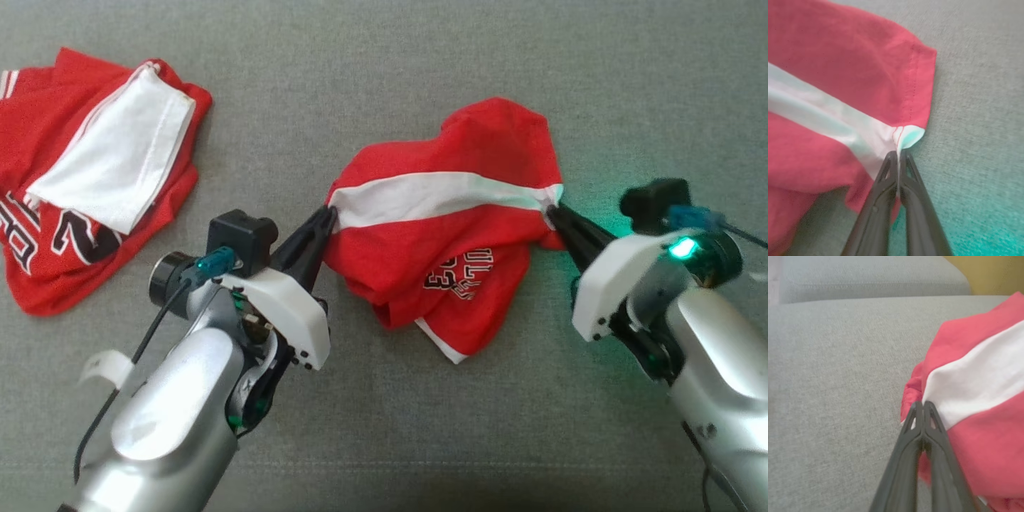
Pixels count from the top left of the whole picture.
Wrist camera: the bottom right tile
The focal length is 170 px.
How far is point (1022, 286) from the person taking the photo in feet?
1.703

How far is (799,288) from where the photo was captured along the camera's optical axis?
0.434 meters

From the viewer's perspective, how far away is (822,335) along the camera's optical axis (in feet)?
0.752

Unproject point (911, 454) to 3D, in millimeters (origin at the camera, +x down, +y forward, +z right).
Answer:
(29, 69, 6)

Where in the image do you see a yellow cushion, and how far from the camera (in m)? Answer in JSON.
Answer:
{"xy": [1008, 273], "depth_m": 0.493}

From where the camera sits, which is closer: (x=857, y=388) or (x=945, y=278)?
(x=857, y=388)

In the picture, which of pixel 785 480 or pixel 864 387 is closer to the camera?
pixel 785 480

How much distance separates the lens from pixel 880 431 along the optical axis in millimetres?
148

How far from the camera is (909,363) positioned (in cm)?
19.9

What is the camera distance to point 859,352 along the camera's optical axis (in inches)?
8.20

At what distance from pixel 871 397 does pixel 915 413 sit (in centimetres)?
8.3

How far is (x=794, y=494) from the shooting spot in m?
0.120

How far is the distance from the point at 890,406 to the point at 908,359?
66 millimetres

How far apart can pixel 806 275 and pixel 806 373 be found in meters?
0.371

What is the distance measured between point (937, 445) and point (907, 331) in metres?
0.197

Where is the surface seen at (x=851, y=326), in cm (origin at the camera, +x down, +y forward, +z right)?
(-7.7, 24.6, -5.8)

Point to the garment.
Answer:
(1008,398)

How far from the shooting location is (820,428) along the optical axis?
0.149 metres

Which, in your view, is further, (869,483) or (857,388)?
(857,388)
